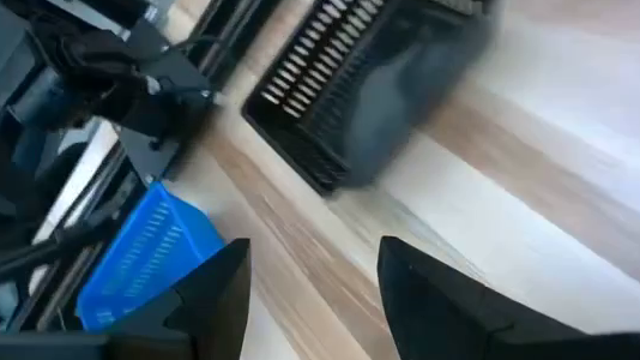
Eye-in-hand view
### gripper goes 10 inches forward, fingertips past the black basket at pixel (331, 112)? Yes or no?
Yes.

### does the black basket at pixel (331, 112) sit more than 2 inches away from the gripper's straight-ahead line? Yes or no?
No.

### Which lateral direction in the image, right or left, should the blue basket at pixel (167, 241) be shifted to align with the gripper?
Right.

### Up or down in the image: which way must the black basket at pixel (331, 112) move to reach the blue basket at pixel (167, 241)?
Down.

